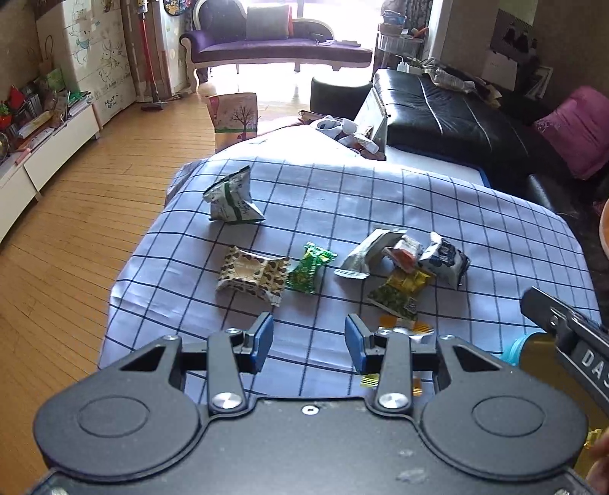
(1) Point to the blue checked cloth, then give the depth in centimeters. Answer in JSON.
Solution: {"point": [343, 198], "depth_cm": 33.9}
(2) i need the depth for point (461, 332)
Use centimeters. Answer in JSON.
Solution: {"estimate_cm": 25.0}
